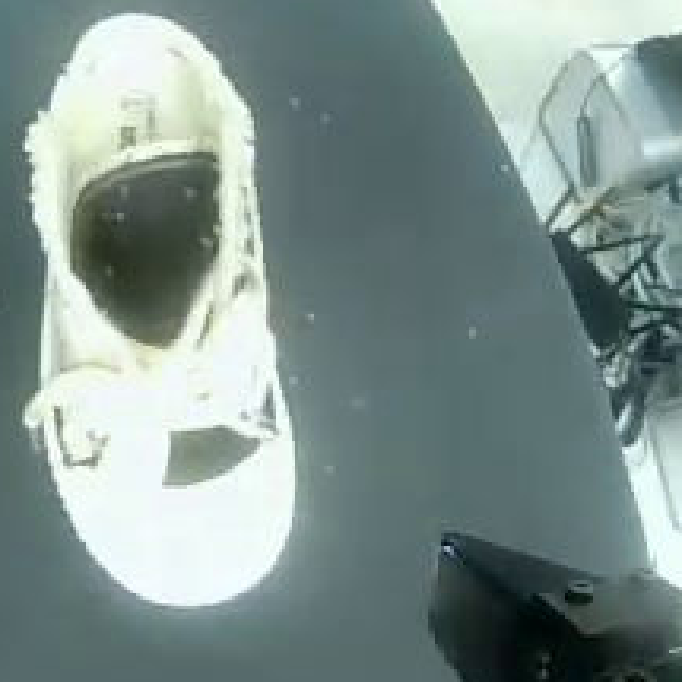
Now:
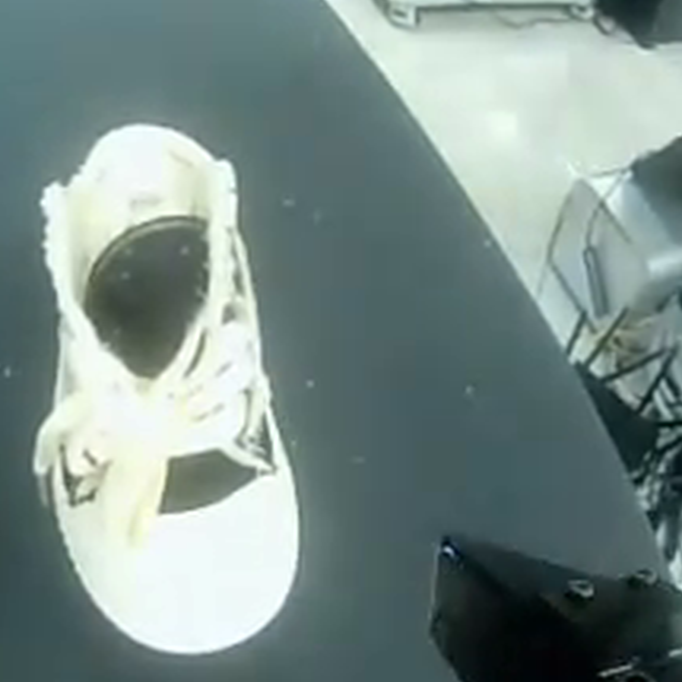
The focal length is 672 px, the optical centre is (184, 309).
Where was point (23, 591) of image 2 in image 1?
[19, 537]
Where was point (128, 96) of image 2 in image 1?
out of view
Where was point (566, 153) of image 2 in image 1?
[565, 11]
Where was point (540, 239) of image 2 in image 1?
[532, 97]
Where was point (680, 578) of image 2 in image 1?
[639, 464]
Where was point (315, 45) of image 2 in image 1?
out of view
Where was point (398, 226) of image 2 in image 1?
[413, 141]
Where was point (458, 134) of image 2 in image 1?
out of view
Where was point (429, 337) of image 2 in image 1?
[438, 275]
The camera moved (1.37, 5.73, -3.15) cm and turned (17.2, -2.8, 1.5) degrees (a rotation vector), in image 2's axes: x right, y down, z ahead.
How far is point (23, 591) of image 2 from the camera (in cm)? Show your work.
In image 1: (19, 537)
Lens distortion: too large to triangulate
Depth ≈ 27.1 cm
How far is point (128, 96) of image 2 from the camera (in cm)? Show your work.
In image 1: out of view, so can't triangulate
Depth ≈ 46.8 cm
